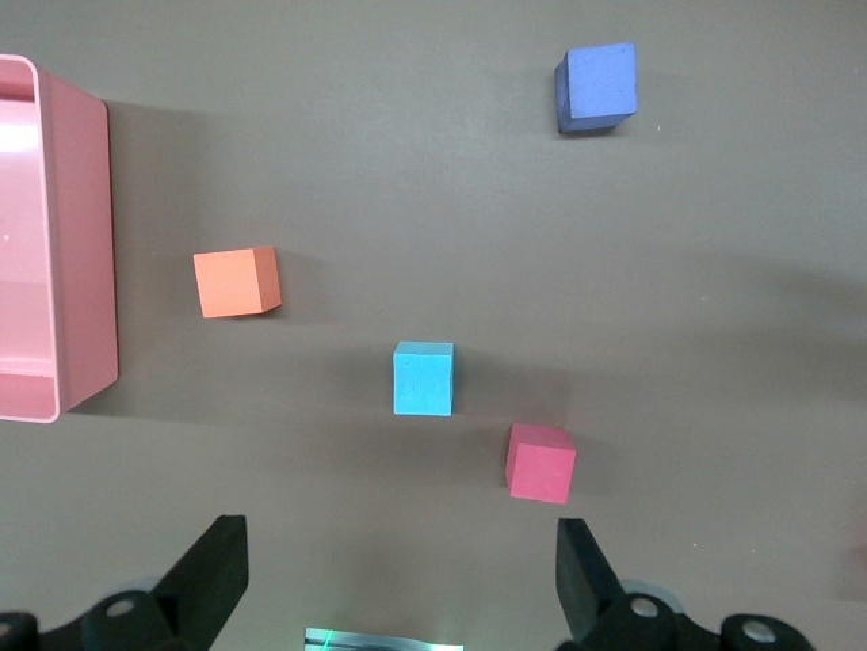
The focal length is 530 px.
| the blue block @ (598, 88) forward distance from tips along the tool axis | 0.319 m |
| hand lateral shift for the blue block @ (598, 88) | 0.151 m to the right |
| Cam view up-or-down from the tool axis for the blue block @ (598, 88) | up |
